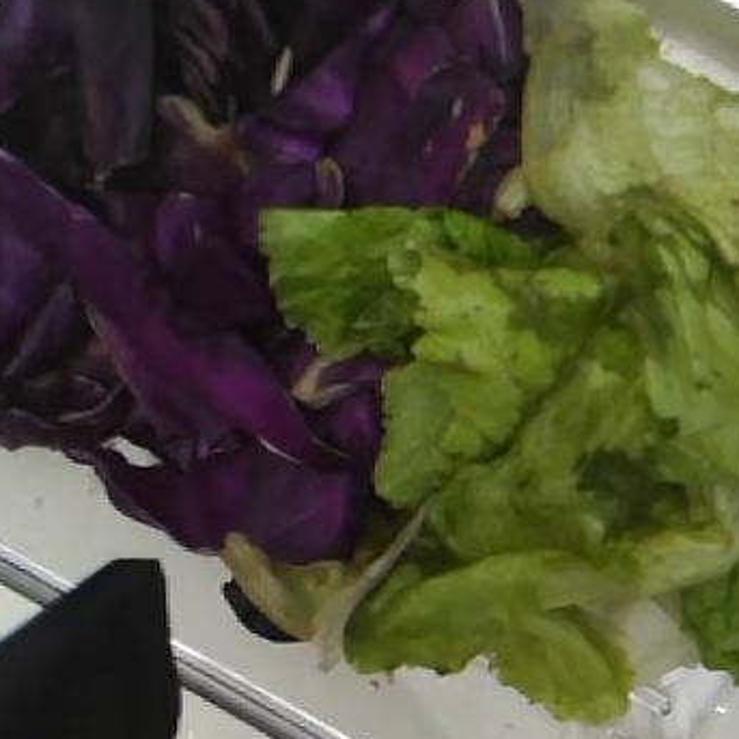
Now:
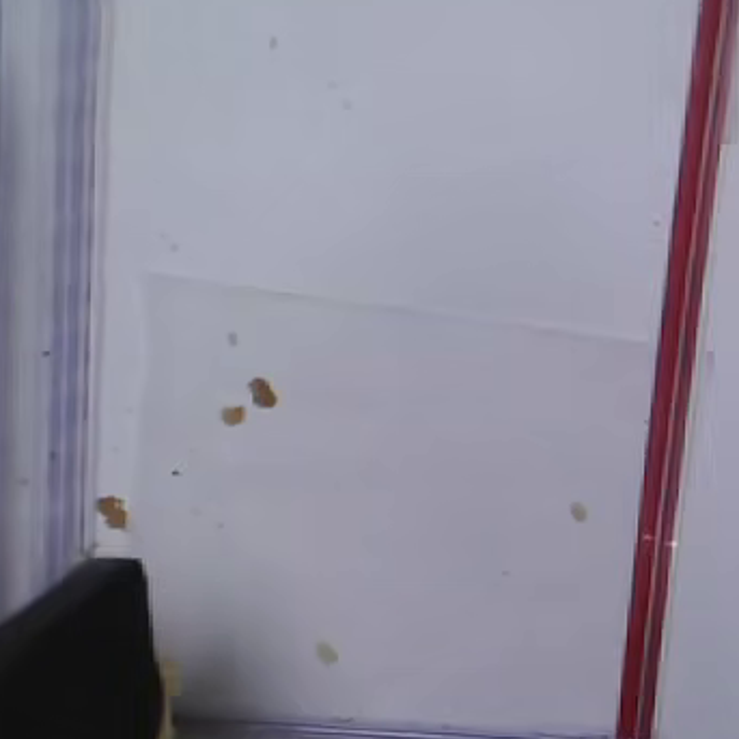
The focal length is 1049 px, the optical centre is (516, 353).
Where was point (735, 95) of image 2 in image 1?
out of view
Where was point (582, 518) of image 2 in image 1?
out of view
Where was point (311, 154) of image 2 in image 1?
out of view
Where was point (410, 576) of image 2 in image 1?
out of view
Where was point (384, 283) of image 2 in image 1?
out of view
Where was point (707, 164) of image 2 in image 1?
out of view
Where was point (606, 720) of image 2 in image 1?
out of view
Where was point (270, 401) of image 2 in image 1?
out of view
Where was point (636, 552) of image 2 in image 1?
out of view
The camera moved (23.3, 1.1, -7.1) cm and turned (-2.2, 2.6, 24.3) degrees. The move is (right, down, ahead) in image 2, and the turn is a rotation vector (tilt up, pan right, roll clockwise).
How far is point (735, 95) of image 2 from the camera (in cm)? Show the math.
Same point in image 1: out of view, so can't triangulate
Estimated depth ~ 28.0 cm
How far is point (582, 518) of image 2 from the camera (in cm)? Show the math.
Same point in image 1: out of view, so can't triangulate
Estimated depth ~ 29.6 cm
